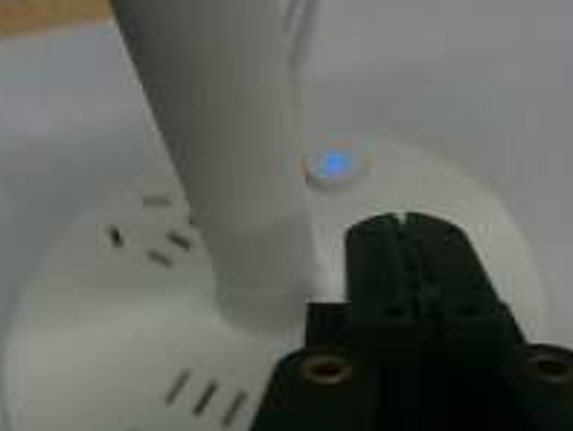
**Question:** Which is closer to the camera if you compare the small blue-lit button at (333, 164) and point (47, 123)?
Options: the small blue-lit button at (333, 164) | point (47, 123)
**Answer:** the small blue-lit button at (333, 164)

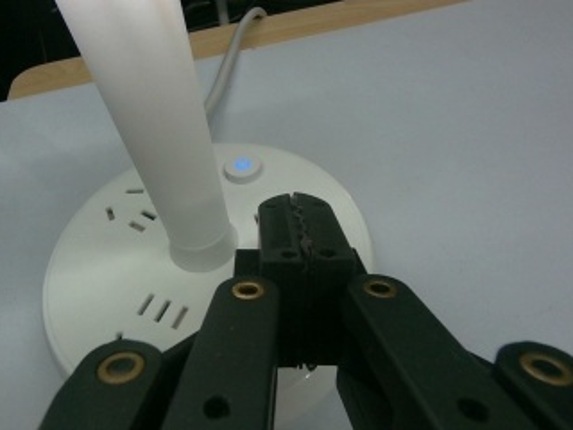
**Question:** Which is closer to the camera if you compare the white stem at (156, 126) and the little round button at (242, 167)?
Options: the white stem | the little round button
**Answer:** the white stem

